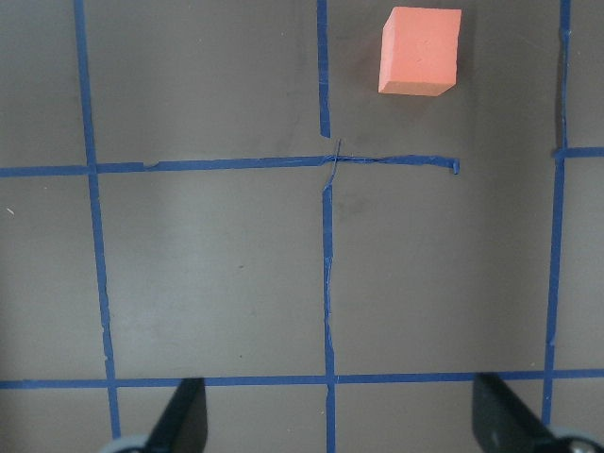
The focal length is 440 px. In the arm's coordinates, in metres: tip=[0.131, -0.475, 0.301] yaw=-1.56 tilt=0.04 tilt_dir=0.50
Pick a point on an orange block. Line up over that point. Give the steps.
Orange block: pixel (418, 66)
Spot straight below the gripper: (322, 261)
Error right in the image: about 0.086 m
Error up in the image: about 0.180 m
Image right, in the arm's axes = (cos(yaw), sin(yaw)) = (cos(-1.56), sin(-1.56)) = (0.011, -1.000)
Image up, in the arm's axes = (-sin(yaw), cos(yaw)) = (1.000, 0.011)
Move = error right * image right + error up * image up = 0.086 * (0.011, -1.000) + 0.180 * (1.000, 0.011) = (0.181, -0.084) m
Goal = tip + move = (0.131, -0.475) + (0.181, -0.084) = (0.312, -0.559) m
Distance to move = sqrt(0.181^2 + (-0.084)^2) = 0.200 m
Lined up already (within 0.02 m)? 0.200 >= 0.02, so no
